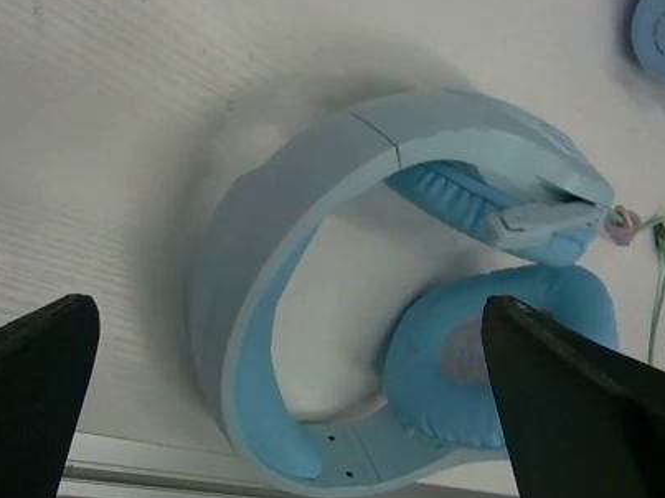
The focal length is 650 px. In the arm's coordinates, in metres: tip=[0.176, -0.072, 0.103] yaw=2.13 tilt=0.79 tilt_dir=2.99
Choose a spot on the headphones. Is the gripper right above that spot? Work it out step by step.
Headphones: pixel (482, 165)
Spot straight below the gripper: (128, 200)
Gap right in the picture ≈ 0.104 m
Gap up in the picture ≈ 0.014 m
Picture right, in the arm's axes = (cos(yaw), sin(yaw)) = (cos(2.13), sin(2.13)) = (-0.531, 0.848)
Picture up, in the arm's axes = (-sin(yaw), cos(yaw)) = (-0.848, -0.531)
Move = gap right × picture right + gap up × picture up = 0.104 × (-0.531, 0.848) + 0.014 × (-0.848, -0.531) = (-0.067, 0.081) m
New position = tip + move = (0.176, -0.072) + (-0.067, 0.081) = (0.109, 0.009) m
Distance to move = √((-0.067)² + 0.081²) = 0.105 m
Lined up (within 0.02 m)? 0.105 ≥ 0.02, so no
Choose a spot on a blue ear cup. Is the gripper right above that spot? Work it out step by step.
Blue ear cup: pixel (449, 409)
Spot straight below the gripper: (128, 200)
Gap right in the picture ≈ 0.124 m
Gap up in the picture ≈ -0.109 m
Picture right, in the arm's axes = (cos(yaw), sin(yaw)) = (cos(2.13), sin(2.13)) = (-0.531, 0.848)
Picture up, in the arm's axes = (-sin(yaw), cos(yaw)) = (-0.848, -0.531)
Move = gap right × picture right + gap up × picture up = 0.124 × (-0.531, 0.848) + (-0.109) × (-0.848, -0.531) = (0.027, 0.163) m
New position = tip + move = (0.176, -0.072) + (0.027, 0.163) = (0.203, 0.091) m
Distance to move = √(0.027² + 0.163²) = 0.165 m
Lined up (within 0.02 m)? 0.165 ≥ 0.02, so no
